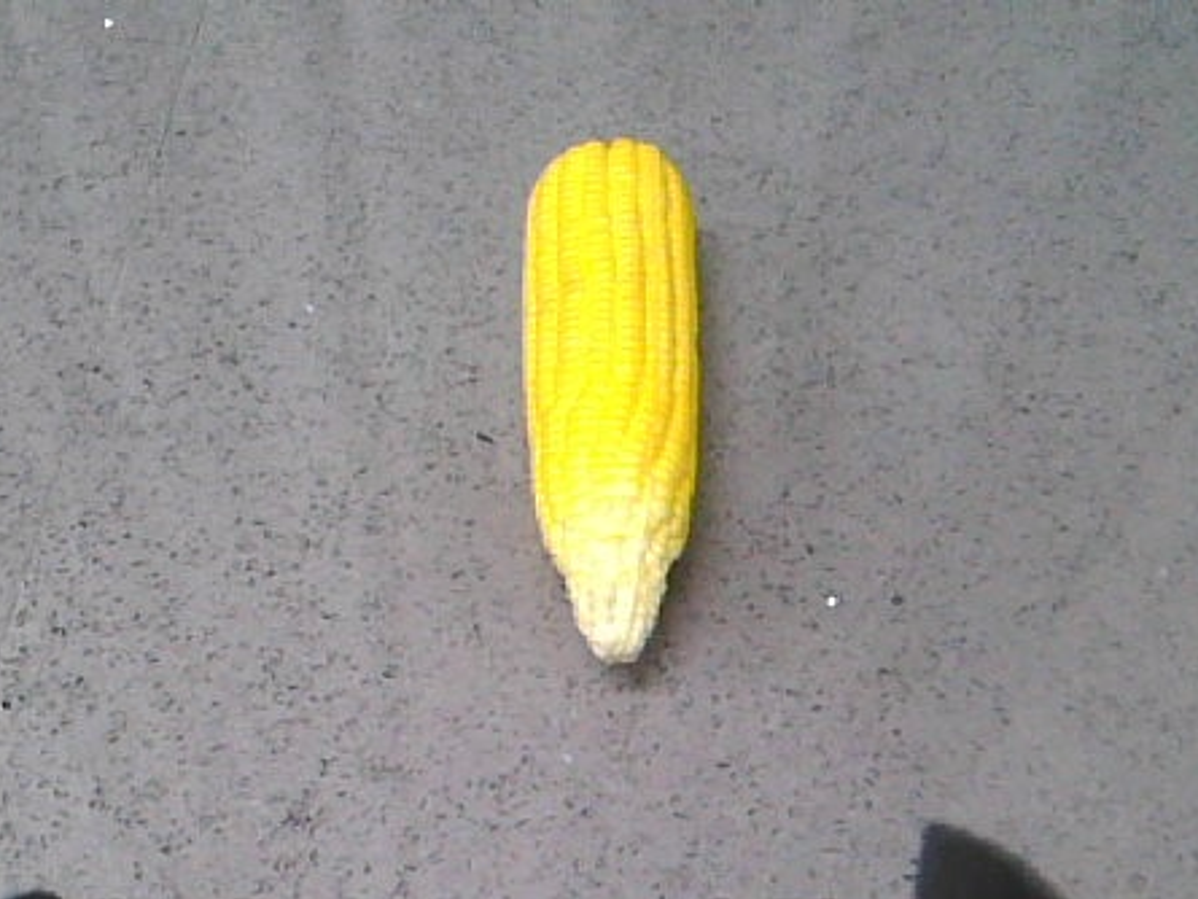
Compute the depth of the corn at (609, 275) in camera coordinates. Answer in cm.
About 36.7 cm.

Teleop here, how wide is the corn at (609, 275) so I can set the jaws (cm)?
About 4.4 cm.

